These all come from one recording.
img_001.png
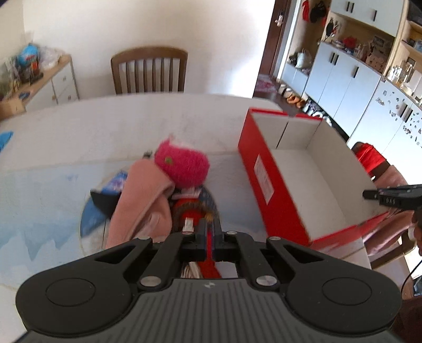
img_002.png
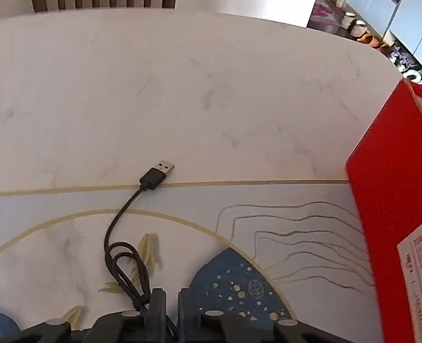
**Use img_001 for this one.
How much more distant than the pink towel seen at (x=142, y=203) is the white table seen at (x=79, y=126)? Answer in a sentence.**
Subtracting the depth of the pink towel seen at (x=142, y=203) from that of the white table seen at (x=79, y=126) gives 19.1 centimetres.

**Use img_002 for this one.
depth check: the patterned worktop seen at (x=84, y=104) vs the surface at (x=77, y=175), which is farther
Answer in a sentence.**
Of the pair the patterned worktop seen at (x=84, y=104) and the surface at (x=77, y=175), the one farther out is the patterned worktop seen at (x=84, y=104).

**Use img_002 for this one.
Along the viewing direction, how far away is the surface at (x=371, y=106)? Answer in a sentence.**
The camera sees the surface at (x=371, y=106) at a depth of 38.0 centimetres.

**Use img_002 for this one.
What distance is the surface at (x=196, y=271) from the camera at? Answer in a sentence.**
Along the camera's viewing axis, the surface at (x=196, y=271) is 21.6 centimetres out.

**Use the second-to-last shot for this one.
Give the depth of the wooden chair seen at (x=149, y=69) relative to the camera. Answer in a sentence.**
From the look of it, the wooden chair seen at (x=149, y=69) is 103.8 centimetres from the camera.

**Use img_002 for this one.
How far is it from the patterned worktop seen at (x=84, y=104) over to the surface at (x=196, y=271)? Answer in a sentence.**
Taking depth into account, the patterned worktop seen at (x=84, y=104) and the surface at (x=196, y=271) are 18.4 centimetres apart.

